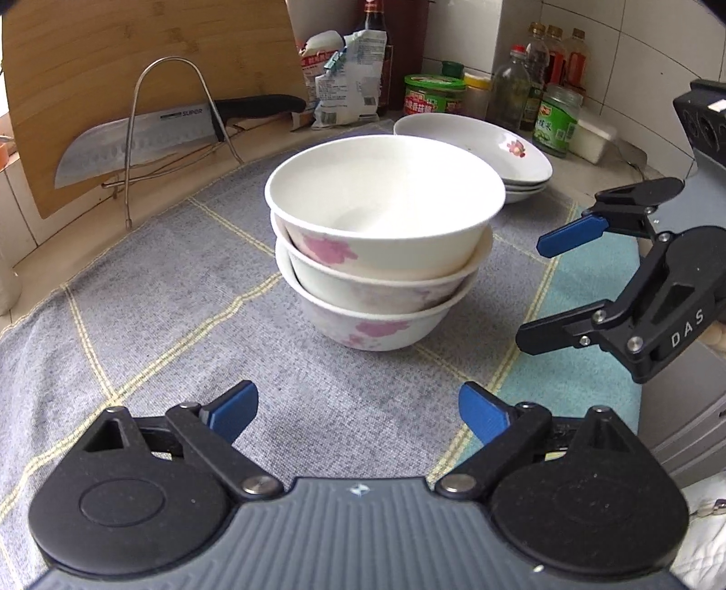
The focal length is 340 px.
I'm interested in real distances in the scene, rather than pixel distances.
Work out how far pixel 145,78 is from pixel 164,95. 1.2 in
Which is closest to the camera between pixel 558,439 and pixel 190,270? pixel 558,439
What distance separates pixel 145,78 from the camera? 8.6 in
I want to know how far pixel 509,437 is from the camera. 3.2 in
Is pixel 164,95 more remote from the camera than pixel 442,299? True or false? true
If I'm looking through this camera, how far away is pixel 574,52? 20.4 in
